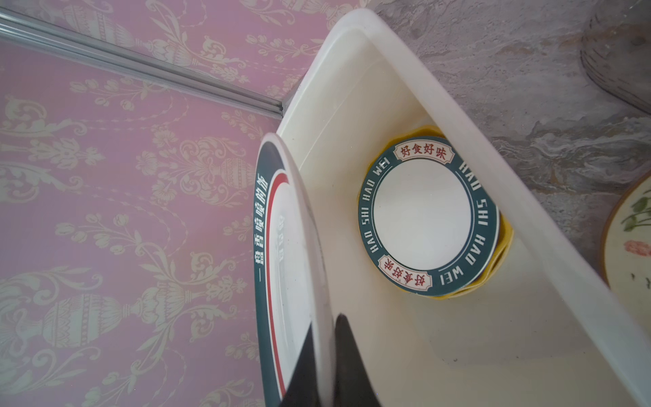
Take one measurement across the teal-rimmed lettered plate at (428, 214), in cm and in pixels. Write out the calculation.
Physical span ≈ 18.0 cm
Edge pixels: (380, 155), (468, 283)
Apparent span = √((468 − 380)² + (283 − 155)²) = 155 px
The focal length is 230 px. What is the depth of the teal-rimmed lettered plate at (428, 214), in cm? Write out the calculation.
Depth = focal length × physical span / apparent span = 230 × 18.0 / 155 = 26.7 cm
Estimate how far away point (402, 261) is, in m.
0.299
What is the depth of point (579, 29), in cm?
21.2
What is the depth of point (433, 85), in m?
0.135
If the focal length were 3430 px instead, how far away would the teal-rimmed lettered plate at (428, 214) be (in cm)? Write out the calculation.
Depth = focal length × physical span / apparent span = 3430 × 18.0 / 155 = 398.3 cm
